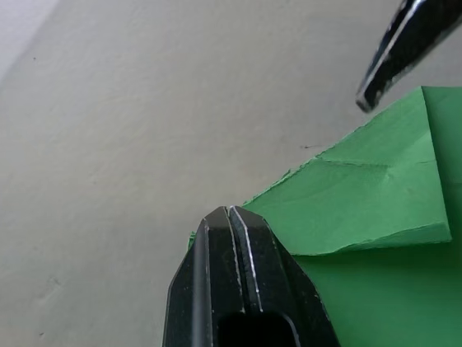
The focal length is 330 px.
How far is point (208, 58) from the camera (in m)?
0.137
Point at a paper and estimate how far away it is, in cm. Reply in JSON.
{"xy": [369, 193], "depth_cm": 9.8}
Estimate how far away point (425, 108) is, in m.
0.106
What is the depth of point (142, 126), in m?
0.126
